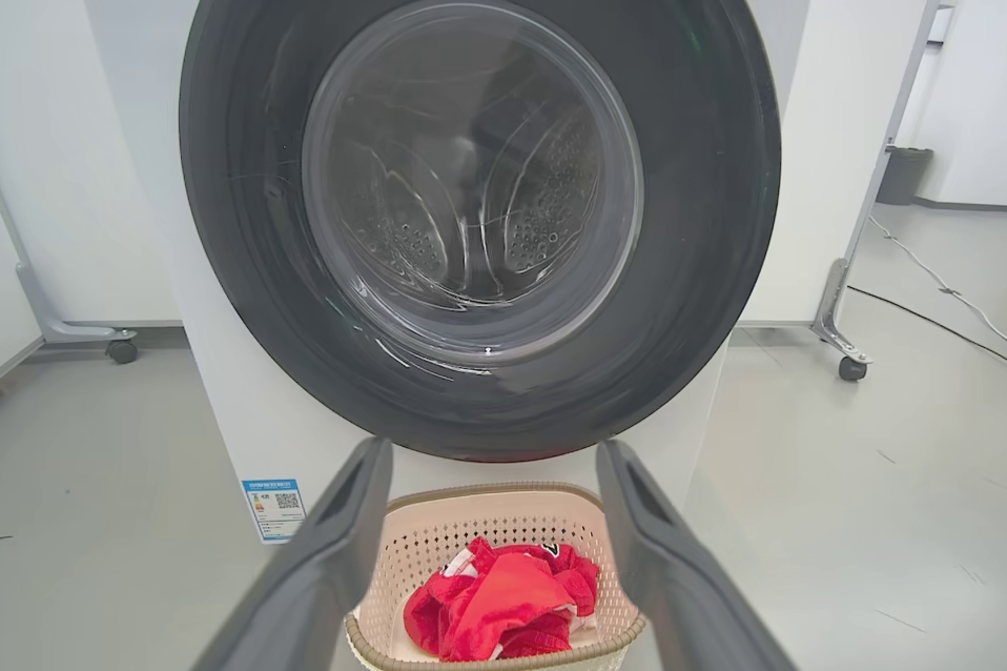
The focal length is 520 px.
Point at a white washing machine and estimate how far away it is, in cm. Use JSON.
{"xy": [464, 180], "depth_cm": 51.1}
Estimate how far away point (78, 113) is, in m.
0.937
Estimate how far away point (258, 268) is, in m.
0.462
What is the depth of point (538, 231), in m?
0.533
